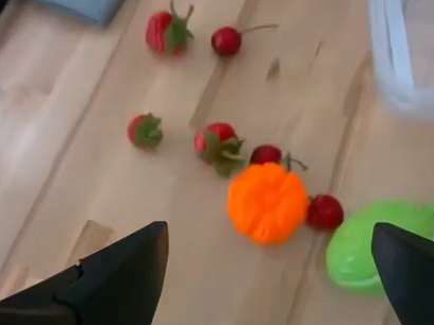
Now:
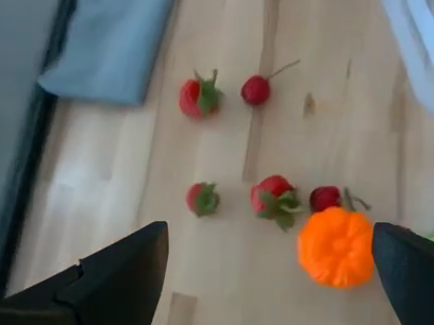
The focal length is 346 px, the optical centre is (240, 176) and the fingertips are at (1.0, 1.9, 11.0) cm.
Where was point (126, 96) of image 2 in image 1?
[91, 10]
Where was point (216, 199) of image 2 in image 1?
[158, 134]
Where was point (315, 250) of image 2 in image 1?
[245, 199]
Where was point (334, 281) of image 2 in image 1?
[255, 232]
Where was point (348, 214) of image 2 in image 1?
[284, 172]
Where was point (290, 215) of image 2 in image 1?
[230, 162]
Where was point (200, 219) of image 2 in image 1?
[137, 149]
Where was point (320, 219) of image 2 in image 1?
[257, 171]
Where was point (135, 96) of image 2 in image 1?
[101, 14]
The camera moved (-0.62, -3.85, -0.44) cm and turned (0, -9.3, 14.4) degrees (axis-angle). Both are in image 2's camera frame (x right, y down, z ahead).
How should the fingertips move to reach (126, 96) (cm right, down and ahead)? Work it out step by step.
Same point in image 1: (91, 10)
Lens distortion: small
With the camera's turn undone = (91, 10) rotated by (0, 9.3, -14.4) degrees = (120, 53)
Parallax in y = 53 - 96 = -43 px
Pixels from centre = 53 - 176 = -123 px
Depth = (focal length × move down - pixels from centre × move ahead) / parallax = (346 × (-3.85) - (-123) × (-0.44)) / (-43) = (-1332.1 - 54.12) / (-43) = -1386.22 / (-43) = 32.2 cm
Right of the camera = (x - centre x) × depth / focal length = (126 - 240) × 32.2 / 346 = -10.6 cm
Down from the camera = (y - centre y) × depth / focal length = (96 - 176) × 32.2 / 346 = -7.4 cm
Offset = (right, down, depth) - fingertips = (-10.6, -7.4, 32.2) - (1.0, 1.9, 11.0) = (-11.6, -9.3, 21.2) cm
Is that point where the fingertips would close? no
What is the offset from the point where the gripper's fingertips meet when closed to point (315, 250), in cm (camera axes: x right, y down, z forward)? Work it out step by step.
Same point in image 1: (245, 199)
Lens distortion: small
With the camera's turn undone = (245, 199) rotated by (0, 9.3, -14.4) degrees = (307, 190)
Parallax in y = 190 - 250 = -60 px
Pixels from centre = 190 - 176 = 14 px
Depth = (focal length × move down - pixels from centre × move ahead) / parallax = (346 × (-3.85) - 14 × (-0.44)) / (-60) = (-1332.1 - (-6.16)) / (-60) = -1325.94 / (-60) = 22.1 cm
Right of the camera = (x - centre x) × depth / focal length = (315 - 240) × 22.1 / 346 = 4.8 cm
Down from the camera = (y - centre y) × depth / focal length = (250 - 176) × 22.1 / 346 = 4.7 cm
Offset = (right, down, depth) - fingertips = (4.8, 4.7, 22.1) - (1.0, 1.9, 11.0) = (3.8, 2.8, 11.1) cm
Is that point where the fingertips would close? no
